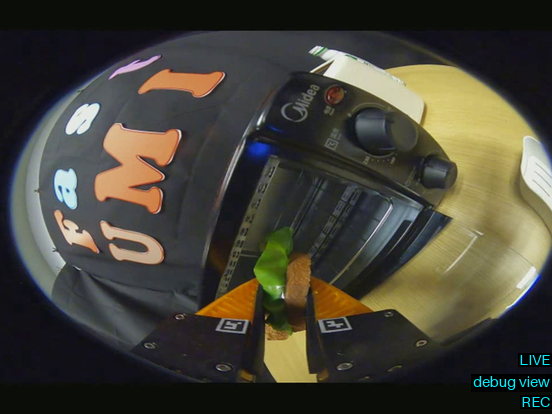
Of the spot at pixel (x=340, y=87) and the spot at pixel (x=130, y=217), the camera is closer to the spot at pixel (x=340, y=87).
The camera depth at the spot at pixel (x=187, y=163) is 0.47 meters.
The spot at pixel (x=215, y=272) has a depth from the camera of 0.13 meters.
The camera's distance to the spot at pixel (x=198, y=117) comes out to 0.43 meters.
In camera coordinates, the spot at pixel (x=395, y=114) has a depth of 0.08 meters.
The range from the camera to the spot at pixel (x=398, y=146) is 0.09 meters.
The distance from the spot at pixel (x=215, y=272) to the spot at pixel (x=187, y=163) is 0.44 meters.
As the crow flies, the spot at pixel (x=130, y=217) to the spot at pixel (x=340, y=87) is 0.67 meters.
